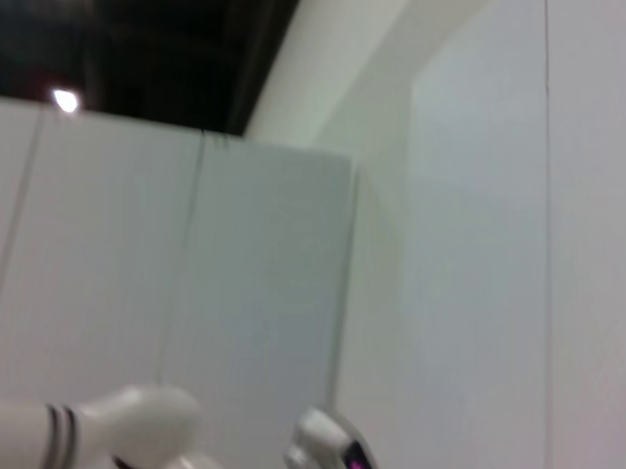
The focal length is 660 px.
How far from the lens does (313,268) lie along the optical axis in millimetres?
1573

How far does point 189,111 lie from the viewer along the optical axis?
5.029 m

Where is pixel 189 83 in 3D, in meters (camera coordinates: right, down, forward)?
(-0.937, -1.154, 5.037)

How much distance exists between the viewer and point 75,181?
1545mm

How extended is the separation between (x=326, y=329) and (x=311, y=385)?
0.133m

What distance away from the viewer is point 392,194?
4.223 feet

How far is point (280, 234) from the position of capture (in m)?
1.583

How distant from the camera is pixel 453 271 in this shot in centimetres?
95.1

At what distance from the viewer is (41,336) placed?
4.859ft

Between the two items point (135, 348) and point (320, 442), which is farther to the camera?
point (135, 348)

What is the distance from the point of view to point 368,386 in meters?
1.244

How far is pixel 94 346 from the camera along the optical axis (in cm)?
149.2

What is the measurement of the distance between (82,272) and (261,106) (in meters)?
2.155

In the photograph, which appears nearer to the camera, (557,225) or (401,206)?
(557,225)

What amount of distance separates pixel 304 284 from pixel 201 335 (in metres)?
0.264

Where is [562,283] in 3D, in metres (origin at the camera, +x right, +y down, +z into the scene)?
(0.262, 0.052, 0.696)

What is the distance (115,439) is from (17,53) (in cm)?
478.5

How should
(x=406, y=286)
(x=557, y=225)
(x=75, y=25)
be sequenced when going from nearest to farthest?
(x=557, y=225) → (x=406, y=286) → (x=75, y=25)

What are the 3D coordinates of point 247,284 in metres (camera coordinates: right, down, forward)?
(-0.154, 0.118, 1.555)

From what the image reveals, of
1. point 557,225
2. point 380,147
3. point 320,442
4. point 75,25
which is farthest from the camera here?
point 75,25

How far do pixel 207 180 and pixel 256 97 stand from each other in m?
2.468

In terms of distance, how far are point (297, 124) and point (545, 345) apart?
1783 mm

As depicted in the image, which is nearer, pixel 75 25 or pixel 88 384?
pixel 88 384
